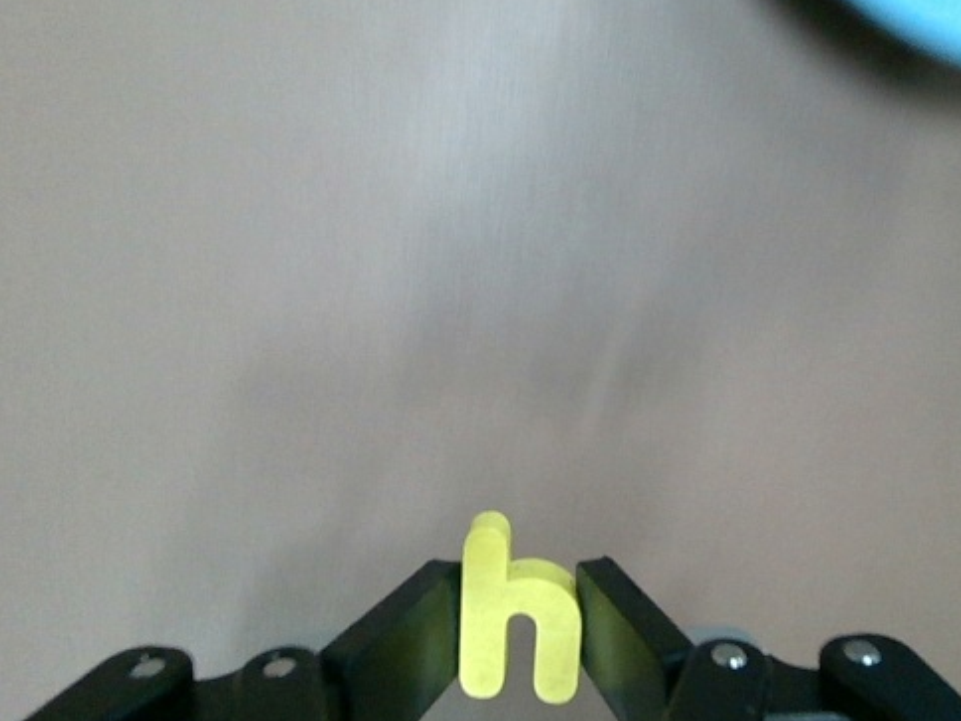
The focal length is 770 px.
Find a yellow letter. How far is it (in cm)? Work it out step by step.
Pixel: (503, 588)
Edges: (461, 605), (578, 610)
Apparent size = sqrt((578 - 461)^2 + (610 - 605)^2) = 117 px
True size: about 2.1 cm
Depth = focal length * true size / apparent size = 770 * 2.1 / 117 = 13.8 cm
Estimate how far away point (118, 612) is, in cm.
20.8
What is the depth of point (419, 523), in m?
0.218
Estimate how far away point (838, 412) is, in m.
0.234
